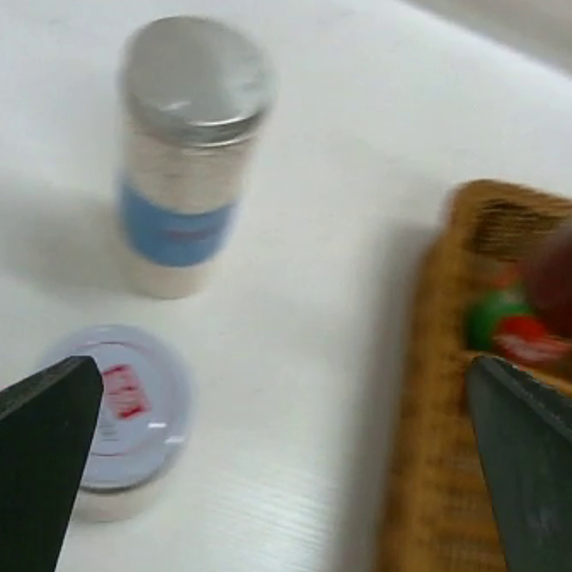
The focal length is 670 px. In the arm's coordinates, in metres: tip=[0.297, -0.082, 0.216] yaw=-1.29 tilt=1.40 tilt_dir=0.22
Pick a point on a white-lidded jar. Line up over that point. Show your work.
White-lidded jar: at (196, 80)
Spot straight below the gripper: (169, 532)
Error right in the image ≈ -0.022 m (measured in the arm's xy plane; from this camera angle, the point appears right of the landing spot)
Error up in the image ≈ 0.142 m
Image right, in the arm's axes = (cos(yaw), sin(yaw)) = (cos(-1.29), sin(-1.29)) = (0.277, -0.961)
Image up, in the arm's axes = (-sin(yaw), cos(yaw)) = (0.961, 0.277)
Move = error right * image right + error up * image up = -0.022 * (0.277, -0.961) + 0.142 * (0.961, 0.277) = (0.130, 0.060) m
Goal = tip + move = (0.297, -0.082) + (0.130, 0.060) = (0.427, -0.022) m
Distance to move = sqrt(0.130^2 + 0.060^2) = 0.143 m
Lined up to begin with (within 0.02 m)? 0.143 >= 0.02, so no
